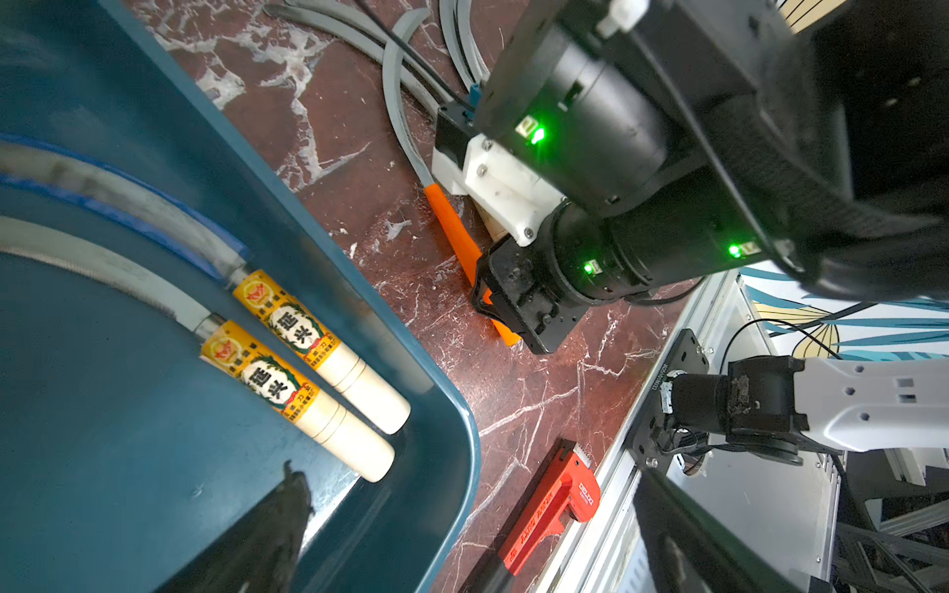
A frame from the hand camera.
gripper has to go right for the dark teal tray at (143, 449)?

No

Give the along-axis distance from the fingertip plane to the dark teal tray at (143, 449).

About 2.2 in along the axis.

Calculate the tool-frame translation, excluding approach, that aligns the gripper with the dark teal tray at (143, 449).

Go 6.7 in to the left and 2.2 in down.

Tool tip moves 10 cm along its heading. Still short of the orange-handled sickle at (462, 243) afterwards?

Yes

